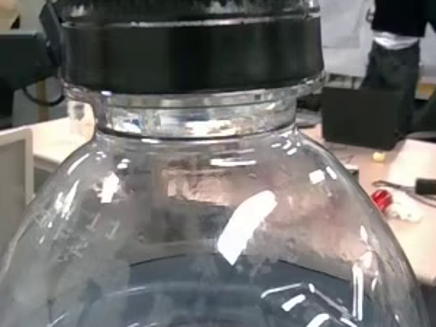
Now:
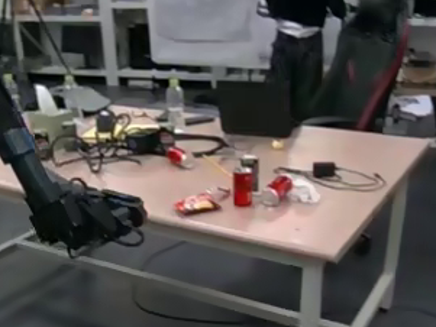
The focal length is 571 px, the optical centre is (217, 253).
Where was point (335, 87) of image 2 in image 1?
out of view
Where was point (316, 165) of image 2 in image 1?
[419, 181]
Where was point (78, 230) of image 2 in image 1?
moved
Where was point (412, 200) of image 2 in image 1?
out of view
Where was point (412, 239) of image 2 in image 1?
out of view
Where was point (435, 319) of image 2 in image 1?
out of view
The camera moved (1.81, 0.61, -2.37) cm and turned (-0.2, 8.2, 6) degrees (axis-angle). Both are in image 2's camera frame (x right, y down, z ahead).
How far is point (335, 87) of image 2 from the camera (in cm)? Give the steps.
Match in image 1: out of view, so can't triangulate
Estimated depth ≈ 295.1 cm
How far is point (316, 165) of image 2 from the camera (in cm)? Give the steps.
Match in image 1: (419, 181)
Lens distortion: small
Corrected for the turn = (419, 181) rotated by (0.2, -8.2, -6) degrees = (323, 166)
Shift in x = 323 - 316 = 7 px, too small to triangulate
Estimated depth ≈ 177.6 cm
